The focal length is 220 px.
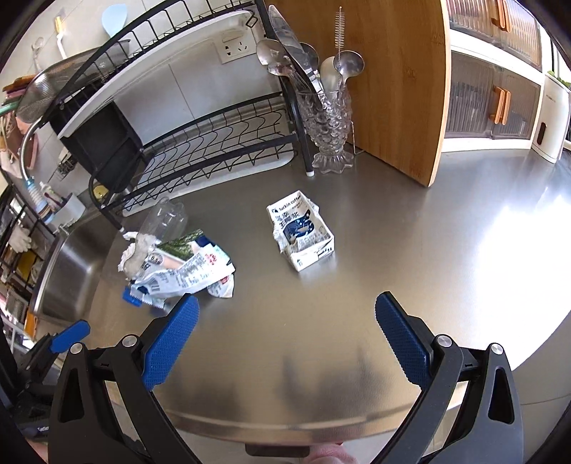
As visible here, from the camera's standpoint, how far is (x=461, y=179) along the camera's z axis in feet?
0.810

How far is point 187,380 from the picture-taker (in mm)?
175

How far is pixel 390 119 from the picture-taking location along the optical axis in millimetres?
237

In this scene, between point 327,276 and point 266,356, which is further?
point 327,276

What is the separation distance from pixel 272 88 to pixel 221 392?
0.541m

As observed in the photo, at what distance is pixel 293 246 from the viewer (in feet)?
0.722

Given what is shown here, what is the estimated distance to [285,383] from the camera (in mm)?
161

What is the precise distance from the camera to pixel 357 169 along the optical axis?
0.306m

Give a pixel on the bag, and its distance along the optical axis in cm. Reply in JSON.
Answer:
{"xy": [189, 271], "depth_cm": 21.7}

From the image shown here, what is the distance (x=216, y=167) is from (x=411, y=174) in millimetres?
294

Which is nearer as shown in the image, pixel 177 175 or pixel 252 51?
pixel 177 175

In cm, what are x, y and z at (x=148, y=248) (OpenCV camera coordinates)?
(-16.8, 1.7, 23.3)

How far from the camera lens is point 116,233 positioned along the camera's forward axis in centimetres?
37.9

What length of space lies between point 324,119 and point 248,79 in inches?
11.00

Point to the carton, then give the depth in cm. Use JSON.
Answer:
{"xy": [302, 232], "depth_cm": 22.5}

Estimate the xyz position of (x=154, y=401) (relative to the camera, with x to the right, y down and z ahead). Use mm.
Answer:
(-39, 49, 42)

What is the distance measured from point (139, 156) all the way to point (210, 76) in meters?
0.271

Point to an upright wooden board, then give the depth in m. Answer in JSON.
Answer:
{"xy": [396, 82], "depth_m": 0.188}

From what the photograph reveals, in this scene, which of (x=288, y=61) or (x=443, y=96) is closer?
(x=443, y=96)

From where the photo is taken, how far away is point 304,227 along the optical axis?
229mm
